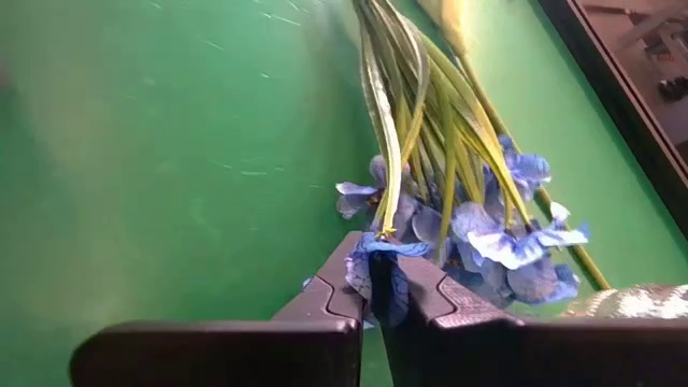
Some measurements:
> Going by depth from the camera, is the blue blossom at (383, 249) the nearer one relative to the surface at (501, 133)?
Yes
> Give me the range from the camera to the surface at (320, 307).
Somewhere near 6.2 centimetres.
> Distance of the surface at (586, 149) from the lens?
That's 23.9 centimetres.
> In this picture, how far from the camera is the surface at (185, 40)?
I'd say 15.5 centimetres.
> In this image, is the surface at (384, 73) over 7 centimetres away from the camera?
Yes
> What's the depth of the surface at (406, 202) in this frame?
14.3 centimetres, roughly.
